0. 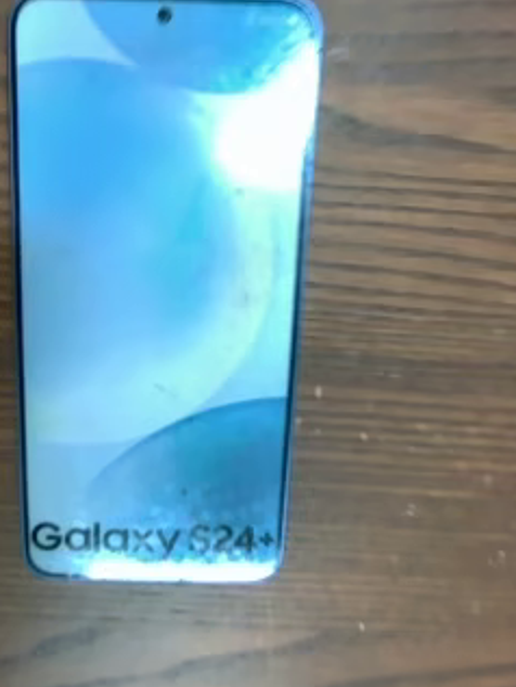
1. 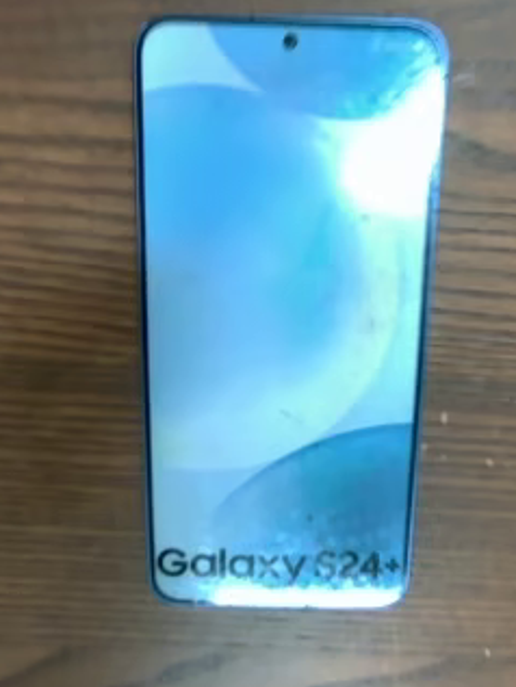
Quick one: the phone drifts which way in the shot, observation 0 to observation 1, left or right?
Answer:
right
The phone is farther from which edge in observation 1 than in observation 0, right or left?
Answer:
left
